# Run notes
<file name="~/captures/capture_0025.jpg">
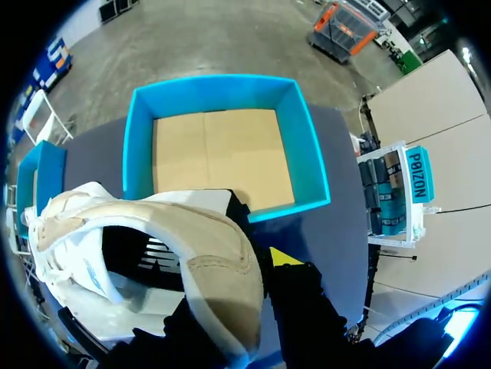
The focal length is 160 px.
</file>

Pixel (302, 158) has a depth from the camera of 363 millimetres.
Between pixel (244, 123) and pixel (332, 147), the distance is 304 millimetres.
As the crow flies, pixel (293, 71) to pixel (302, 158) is 1807 millimetres.
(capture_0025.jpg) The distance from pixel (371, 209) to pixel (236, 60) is 2064 millimetres.
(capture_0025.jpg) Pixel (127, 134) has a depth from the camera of 210 millimetres.
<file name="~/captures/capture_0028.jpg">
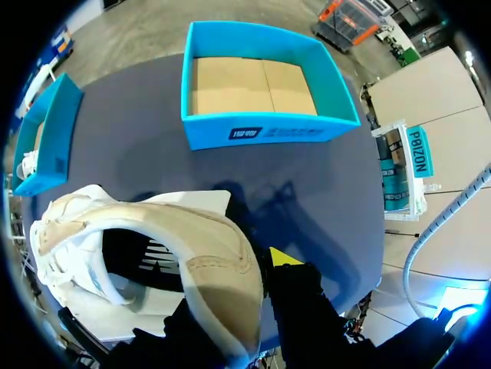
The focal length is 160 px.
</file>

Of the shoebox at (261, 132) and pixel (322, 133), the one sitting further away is pixel (322, 133).
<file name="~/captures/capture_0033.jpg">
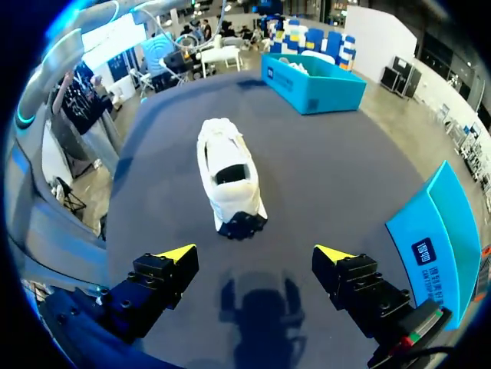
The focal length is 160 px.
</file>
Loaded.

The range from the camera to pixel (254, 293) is 225 millimetres.
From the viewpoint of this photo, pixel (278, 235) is 279 millimetres away.
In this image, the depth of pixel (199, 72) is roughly 2497 millimetres.
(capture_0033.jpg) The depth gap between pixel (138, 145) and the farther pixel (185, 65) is 1378 millimetres.
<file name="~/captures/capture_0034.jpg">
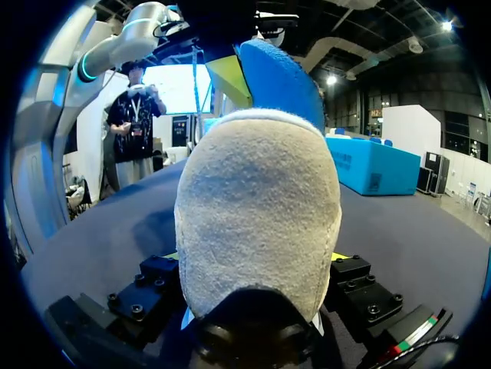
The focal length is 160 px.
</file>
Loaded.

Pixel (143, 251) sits 142 millimetres from the camera.
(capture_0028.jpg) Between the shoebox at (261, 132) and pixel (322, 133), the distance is 155 millimetres.
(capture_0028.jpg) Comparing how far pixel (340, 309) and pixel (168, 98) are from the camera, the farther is pixel (340, 309).
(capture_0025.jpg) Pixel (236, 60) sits 1353 millimetres from the camera.
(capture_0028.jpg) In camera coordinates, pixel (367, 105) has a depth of 1797 millimetres.
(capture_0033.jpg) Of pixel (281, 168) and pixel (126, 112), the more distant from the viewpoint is pixel (126, 112).
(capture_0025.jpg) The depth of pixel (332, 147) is 497 millimetres.
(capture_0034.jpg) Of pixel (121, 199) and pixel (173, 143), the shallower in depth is pixel (121, 199).
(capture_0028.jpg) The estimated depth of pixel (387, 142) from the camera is 1018 millimetres.
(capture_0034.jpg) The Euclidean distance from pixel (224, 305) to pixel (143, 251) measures 155 millimetres.
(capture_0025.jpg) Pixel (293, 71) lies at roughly 1533 millimetres from the camera.
